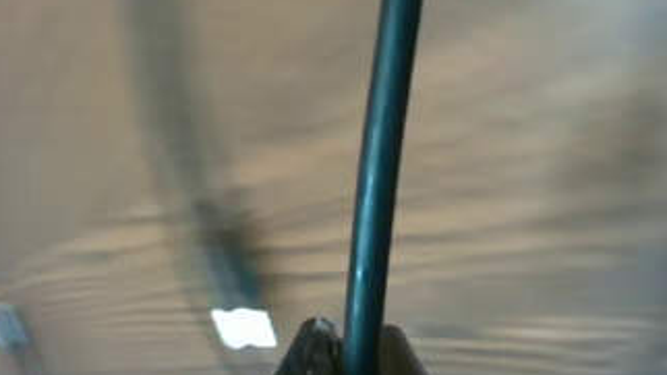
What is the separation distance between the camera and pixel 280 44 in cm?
18.2

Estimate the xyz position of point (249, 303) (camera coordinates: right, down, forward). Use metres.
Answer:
(-0.029, 0.040, 0.246)

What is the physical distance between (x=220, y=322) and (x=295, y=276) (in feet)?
0.194

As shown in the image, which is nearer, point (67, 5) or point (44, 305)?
point (67, 5)

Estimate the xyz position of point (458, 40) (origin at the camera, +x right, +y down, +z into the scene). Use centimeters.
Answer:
(2.8, -3.2, 14.3)

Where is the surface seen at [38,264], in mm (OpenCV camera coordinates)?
(-161, 41, 382)

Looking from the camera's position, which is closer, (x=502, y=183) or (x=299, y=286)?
(x=502, y=183)

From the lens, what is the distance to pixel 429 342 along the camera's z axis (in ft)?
0.622

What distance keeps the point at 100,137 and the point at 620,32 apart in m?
0.214

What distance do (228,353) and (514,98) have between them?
17.4 centimetres

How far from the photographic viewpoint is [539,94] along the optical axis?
13.6 cm

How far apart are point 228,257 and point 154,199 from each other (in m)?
0.043

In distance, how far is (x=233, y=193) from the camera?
22.6 cm

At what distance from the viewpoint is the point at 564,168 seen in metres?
0.139

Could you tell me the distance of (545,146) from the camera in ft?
0.459

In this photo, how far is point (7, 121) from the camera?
1.102ft

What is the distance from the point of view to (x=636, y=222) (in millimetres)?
133

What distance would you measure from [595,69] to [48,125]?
25.2 cm

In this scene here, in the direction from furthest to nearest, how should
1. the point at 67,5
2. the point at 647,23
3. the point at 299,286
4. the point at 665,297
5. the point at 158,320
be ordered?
1. the point at 158,320
2. the point at 67,5
3. the point at 299,286
4. the point at 665,297
5. the point at 647,23

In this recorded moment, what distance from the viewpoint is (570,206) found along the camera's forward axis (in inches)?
5.59

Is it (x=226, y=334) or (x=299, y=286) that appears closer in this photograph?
(x=299, y=286)

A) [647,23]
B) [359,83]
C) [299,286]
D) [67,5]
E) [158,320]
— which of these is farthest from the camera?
[158,320]
